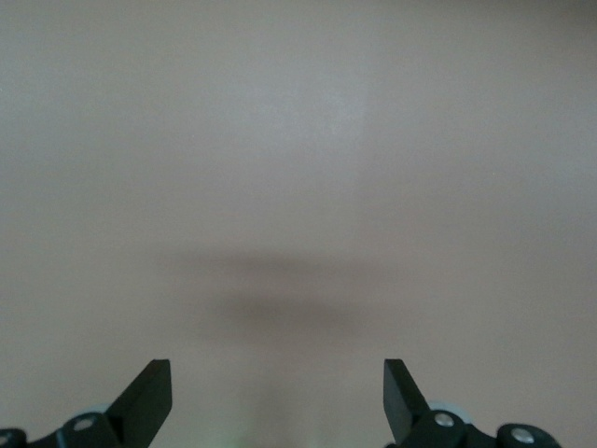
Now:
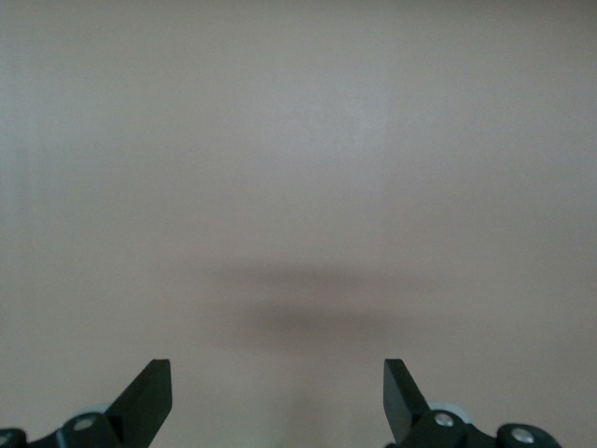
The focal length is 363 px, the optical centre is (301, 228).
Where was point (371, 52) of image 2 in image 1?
[352, 40]
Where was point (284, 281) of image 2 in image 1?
[255, 272]
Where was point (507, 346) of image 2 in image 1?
[471, 337]
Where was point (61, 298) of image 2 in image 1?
[9, 287]
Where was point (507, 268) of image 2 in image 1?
[475, 262]
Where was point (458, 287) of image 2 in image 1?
[428, 279]
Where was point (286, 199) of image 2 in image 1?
[260, 187]
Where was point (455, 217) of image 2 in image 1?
[428, 211]
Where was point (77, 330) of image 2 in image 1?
[28, 322]
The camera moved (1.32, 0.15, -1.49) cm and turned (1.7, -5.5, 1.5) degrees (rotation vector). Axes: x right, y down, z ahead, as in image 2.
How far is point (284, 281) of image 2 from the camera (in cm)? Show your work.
In image 1: (255, 272)
Lens distortion: small
Corrected for the turn = (255, 272) rotated by (-1.7, 5.5, -1.5) degrees = (291, 283)
Shift in x = 291 − 284 = 7 px, too small to triangulate
Depth by eye ≈ 62.8 cm
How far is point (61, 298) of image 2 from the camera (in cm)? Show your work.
In image 1: (9, 287)
Lens distortion: small
Corrected for the turn = (9, 287) rotated by (-1.7, 5.5, -1.5) degrees = (63, 300)
Shift in x = 63 − 61 = 2 px, too small to triangulate
Depth by eye ≈ 67.2 cm
